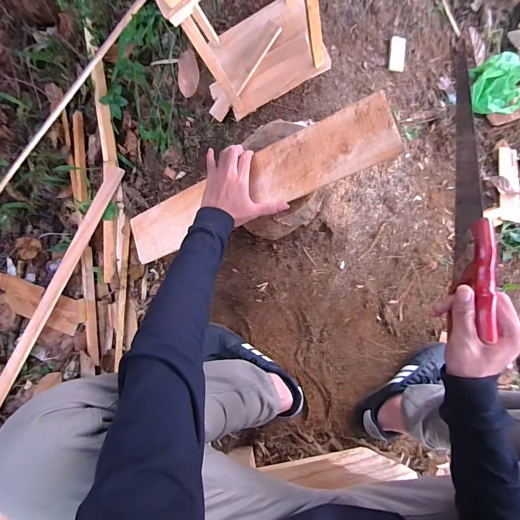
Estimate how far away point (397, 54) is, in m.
0.748
